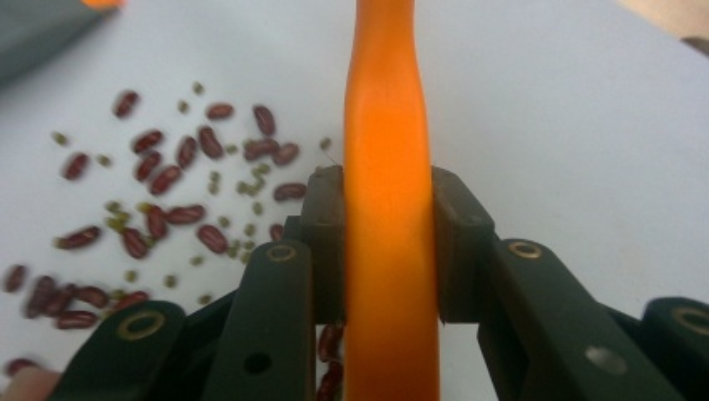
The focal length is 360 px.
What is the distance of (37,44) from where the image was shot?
0.166 m

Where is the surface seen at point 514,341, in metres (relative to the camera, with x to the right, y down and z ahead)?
(0.029, 0.026, 0.066)

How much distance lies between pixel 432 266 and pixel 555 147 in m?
0.143

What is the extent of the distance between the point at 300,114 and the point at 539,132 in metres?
0.125

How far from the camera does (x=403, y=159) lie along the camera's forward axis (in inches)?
3.03

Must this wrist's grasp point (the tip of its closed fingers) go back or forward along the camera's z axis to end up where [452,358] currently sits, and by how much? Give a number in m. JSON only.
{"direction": "forward", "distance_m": 0.047}

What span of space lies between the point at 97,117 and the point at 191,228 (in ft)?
0.243

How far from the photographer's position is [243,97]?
0.183 meters

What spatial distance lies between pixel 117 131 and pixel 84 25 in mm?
57

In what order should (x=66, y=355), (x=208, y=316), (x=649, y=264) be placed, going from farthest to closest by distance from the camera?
1. (x=649, y=264)
2. (x=66, y=355)
3. (x=208, y=316)

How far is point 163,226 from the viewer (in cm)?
16.4

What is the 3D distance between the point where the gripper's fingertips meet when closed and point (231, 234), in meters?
0.084

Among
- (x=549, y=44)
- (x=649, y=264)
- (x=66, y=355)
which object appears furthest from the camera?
(x=549, y=44)

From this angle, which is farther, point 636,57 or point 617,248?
point 636,57

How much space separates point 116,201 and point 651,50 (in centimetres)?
29.7

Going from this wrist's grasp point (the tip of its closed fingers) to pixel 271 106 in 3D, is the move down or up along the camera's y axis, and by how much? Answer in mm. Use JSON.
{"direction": "up", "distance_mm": 54}

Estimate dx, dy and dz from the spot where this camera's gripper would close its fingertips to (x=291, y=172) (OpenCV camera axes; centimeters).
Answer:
(-3.9, -2.0, 6.3)

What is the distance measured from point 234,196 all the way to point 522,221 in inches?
5.47

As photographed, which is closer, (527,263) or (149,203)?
(527,263)

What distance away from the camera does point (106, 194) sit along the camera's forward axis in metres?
0.167

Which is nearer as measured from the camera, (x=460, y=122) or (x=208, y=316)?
(x=208, y=316)

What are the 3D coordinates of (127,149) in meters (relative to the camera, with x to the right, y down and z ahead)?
(-0.108, -0.024, 0.173)

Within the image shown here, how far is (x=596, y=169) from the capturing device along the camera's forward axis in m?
0.187

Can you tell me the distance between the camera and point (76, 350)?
0.151 meters

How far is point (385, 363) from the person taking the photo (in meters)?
0.076

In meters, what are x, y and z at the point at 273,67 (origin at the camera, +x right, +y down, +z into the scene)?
(-0.042, -0.069, 0.189)

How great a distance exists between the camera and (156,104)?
179 mm
